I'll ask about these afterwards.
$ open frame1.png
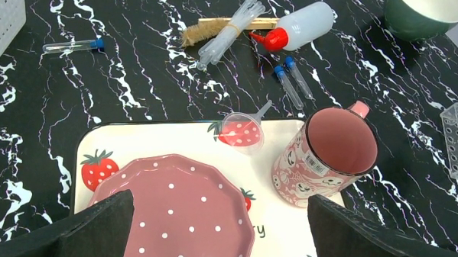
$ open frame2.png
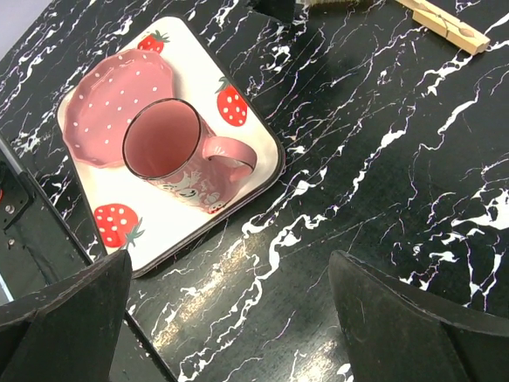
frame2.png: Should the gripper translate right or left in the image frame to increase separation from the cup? right
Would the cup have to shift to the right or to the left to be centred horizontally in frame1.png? left
